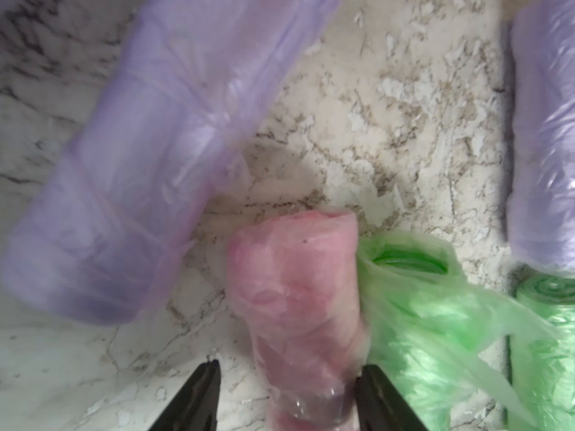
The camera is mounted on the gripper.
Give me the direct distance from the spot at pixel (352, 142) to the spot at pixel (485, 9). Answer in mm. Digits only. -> 80
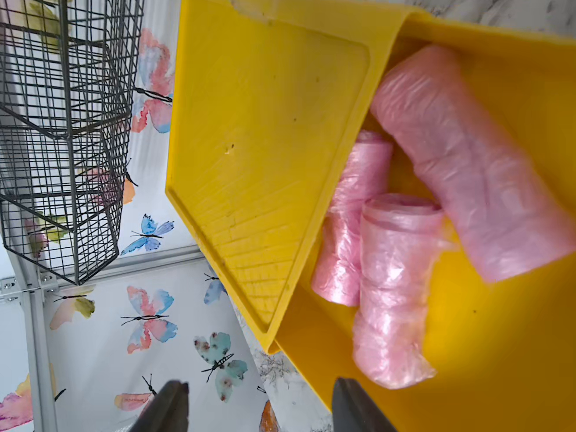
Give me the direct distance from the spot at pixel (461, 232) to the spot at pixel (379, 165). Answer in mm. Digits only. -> 52
